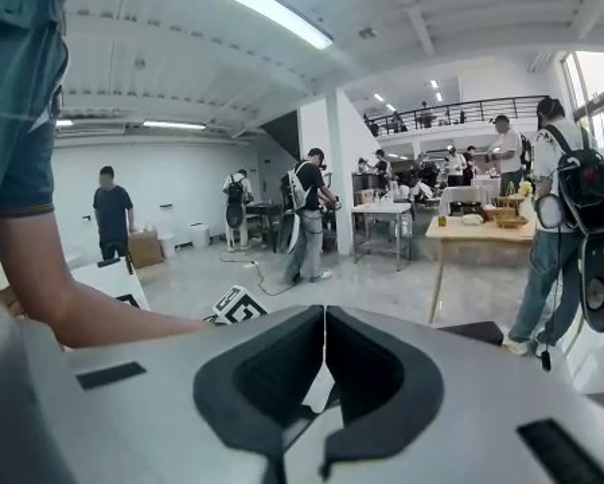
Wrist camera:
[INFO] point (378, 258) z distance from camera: 2.8 m
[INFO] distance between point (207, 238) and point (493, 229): 5.1 m
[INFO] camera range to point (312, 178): 2.0 m
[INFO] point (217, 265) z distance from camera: 3.4 m
